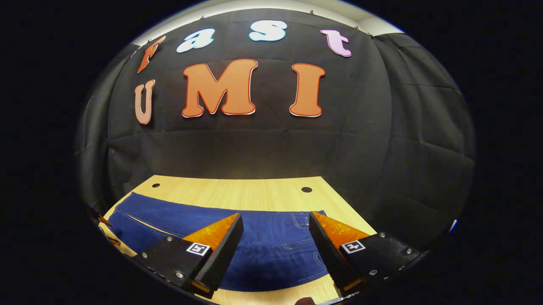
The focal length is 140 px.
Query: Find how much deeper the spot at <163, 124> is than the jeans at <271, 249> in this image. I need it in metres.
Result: ~0.210 m
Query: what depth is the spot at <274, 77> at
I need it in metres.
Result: ~0.449 m
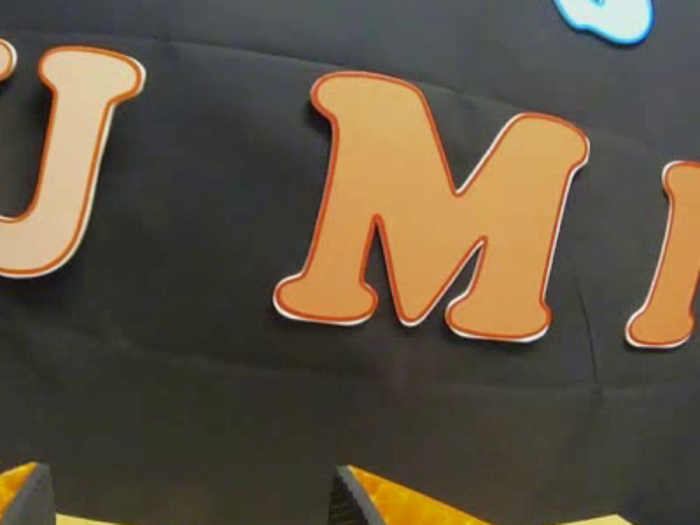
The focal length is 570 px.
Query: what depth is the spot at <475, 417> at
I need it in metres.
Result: ~0.527 m
